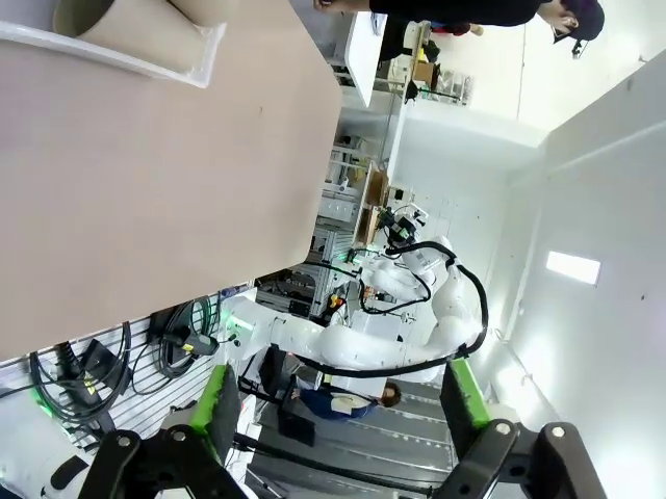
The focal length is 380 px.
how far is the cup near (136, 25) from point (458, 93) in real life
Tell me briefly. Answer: Best guess: 4.90 m.
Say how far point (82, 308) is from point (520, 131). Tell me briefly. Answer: Approximately 4.23 m.
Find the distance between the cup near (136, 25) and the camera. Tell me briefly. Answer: Roughly 0.24 m.
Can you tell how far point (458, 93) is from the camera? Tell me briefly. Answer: Estimated at 4.39 m.
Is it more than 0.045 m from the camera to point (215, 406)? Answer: Yes.
